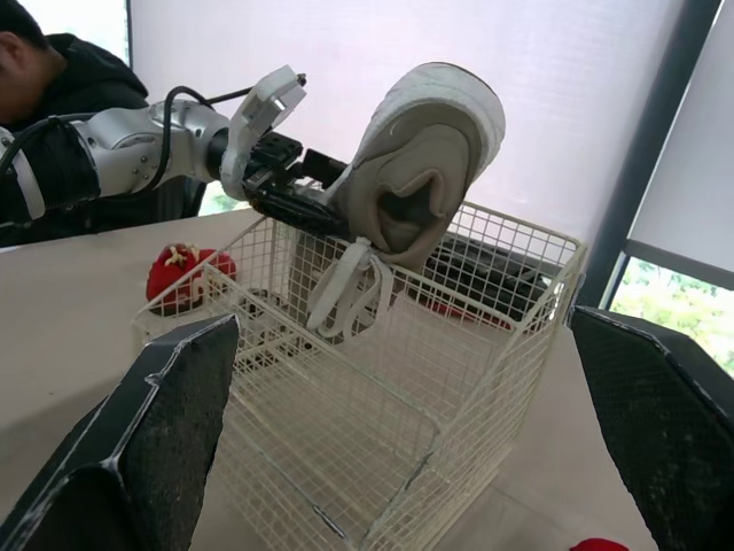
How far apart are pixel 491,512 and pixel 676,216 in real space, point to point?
Approx. 68 cm
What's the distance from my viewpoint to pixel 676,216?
Approx. 78 cm
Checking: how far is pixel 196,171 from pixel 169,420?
Approx. 36 cm
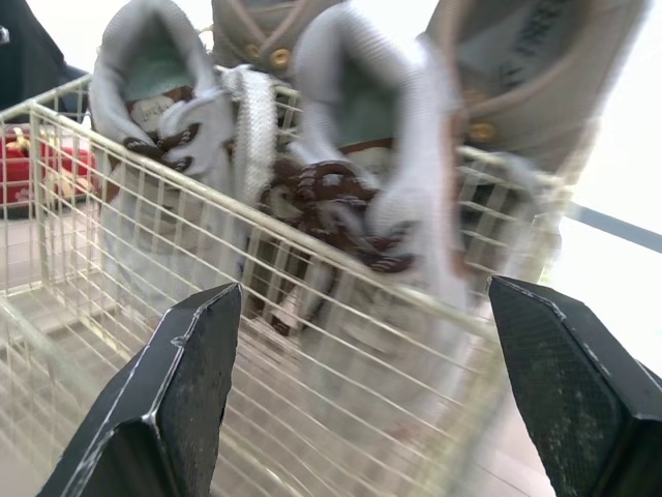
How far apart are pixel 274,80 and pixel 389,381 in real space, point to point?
Approx. 15 cm
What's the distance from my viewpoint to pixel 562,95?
Approx. 15 cm
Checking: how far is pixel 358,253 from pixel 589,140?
Approx. 11 cm
